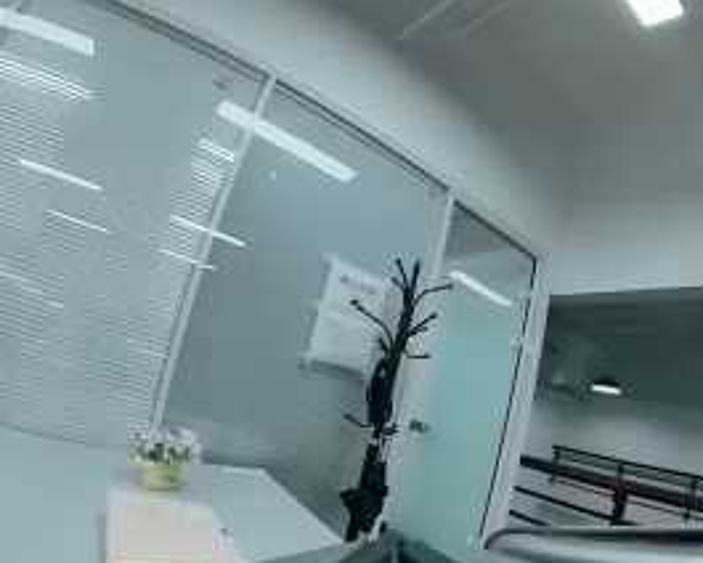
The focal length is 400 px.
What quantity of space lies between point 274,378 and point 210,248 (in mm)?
567

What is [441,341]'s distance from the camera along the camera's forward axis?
2094 mm

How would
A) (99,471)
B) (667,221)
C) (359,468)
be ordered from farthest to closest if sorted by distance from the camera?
1. (667,221)
2. (359,468)
3. (99,471)

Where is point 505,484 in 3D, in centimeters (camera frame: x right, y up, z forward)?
(93.5, -123.2, 212.4)

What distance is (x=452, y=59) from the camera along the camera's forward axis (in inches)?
90.50

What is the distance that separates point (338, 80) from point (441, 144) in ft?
2.195

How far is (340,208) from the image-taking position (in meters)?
1.817

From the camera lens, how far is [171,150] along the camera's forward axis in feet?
4.813

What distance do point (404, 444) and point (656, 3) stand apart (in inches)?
90.35

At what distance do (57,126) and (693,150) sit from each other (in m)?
3.197

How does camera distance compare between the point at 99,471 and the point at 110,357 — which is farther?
the point at 110,357

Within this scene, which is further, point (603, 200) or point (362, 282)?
point (603, 200)

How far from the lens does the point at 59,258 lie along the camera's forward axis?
122.9 centimetres

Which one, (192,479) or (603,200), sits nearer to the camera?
(192,479)

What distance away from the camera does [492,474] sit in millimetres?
2164

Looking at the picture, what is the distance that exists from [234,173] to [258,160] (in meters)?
0.122

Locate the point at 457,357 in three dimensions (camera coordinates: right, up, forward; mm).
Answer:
(590, -417, 2137)

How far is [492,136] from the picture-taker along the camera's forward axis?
2.409 m

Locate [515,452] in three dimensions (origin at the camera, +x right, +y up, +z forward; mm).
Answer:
(1017, -1051, 2195)

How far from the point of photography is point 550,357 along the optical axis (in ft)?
16.316

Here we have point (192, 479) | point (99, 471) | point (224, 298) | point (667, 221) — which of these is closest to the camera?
point (99, 471)

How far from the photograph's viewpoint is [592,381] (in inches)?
209.84

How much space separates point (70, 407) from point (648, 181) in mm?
3200
